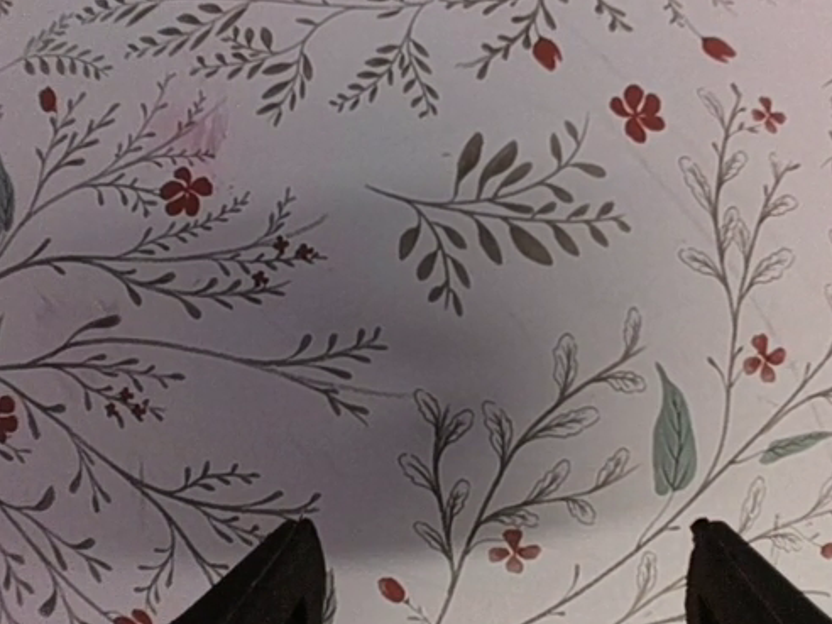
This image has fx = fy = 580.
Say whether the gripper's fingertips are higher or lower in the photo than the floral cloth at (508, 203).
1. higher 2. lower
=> 2. lower
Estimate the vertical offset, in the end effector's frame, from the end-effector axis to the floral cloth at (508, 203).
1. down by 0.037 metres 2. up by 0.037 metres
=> 2. up by 0.037 metres
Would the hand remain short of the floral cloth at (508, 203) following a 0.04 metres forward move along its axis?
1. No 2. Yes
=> 2. Yes
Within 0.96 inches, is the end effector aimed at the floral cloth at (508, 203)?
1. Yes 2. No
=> 2. No
